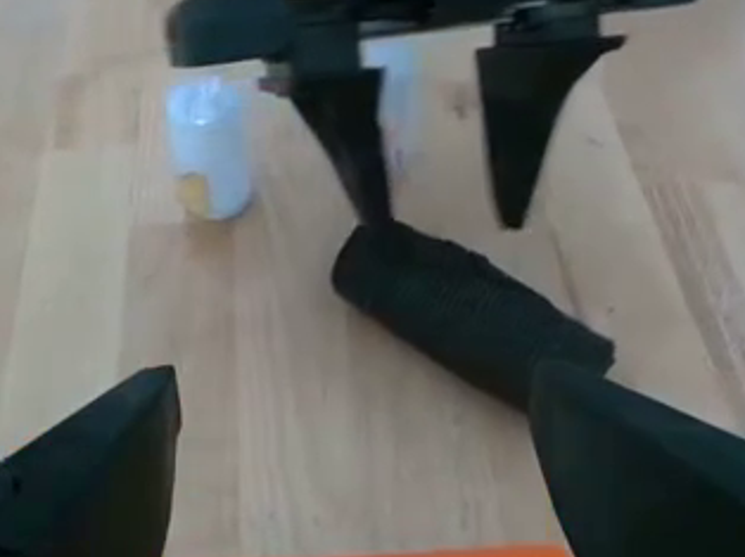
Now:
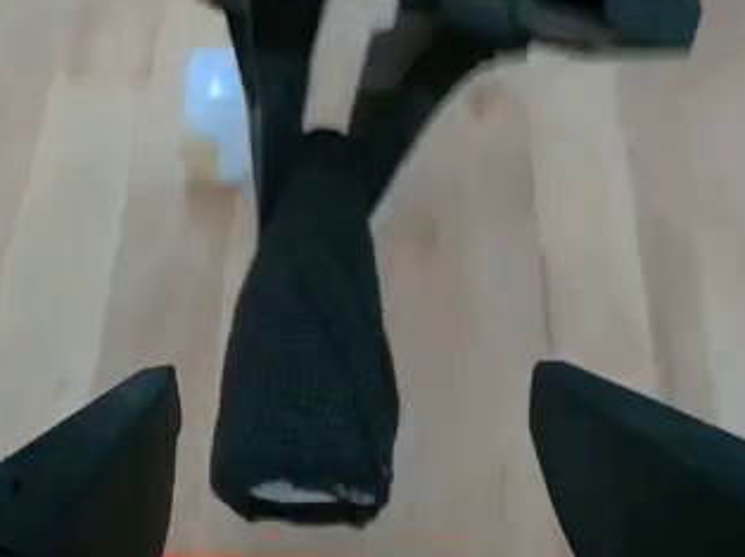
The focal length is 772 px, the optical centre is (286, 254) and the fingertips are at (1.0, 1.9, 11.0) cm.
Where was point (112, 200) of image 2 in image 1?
[114, 249]
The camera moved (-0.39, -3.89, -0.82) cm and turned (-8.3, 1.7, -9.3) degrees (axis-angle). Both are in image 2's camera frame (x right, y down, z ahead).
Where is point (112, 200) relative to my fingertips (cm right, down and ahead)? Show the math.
Same point in image 1: (114, 249)
Lens distortion: small
Without the rotation = (114, 249) rotated by (8.3, -1.7, 9.3) degrees = (100, 106)
Disparity in y = 106 − 200 = -94 px
Pixels from centre = 106 − 254 = -148 px
Depth = (focal length × move down − pixels from centre × move ahead) ÷ disparity = (772 × (-3.89) − (-148) × (-0.82)) ÷ (-94) = (-3003.08 − 121.36) ÷ (-94) = -3124.44 ÷ (-94) = 33.2 cm
Right of the camera = (x − centre x) × depth ÷ focal length = (112 − 286) × 33.2 ÷ 772 = -7.5 cm
Down from the camera = (y − centre y) × depth ÷ focal length = (200 − 254) × 33.2 ÷ 772 = -2.3 cm
Offset = (right, down, depth) − fingertips = (-7.5, -2.3, 33.2) − (1.0, 1.9, 11.0) = (-8.5, -4.2, 22.2) cm
Between the fingers? no
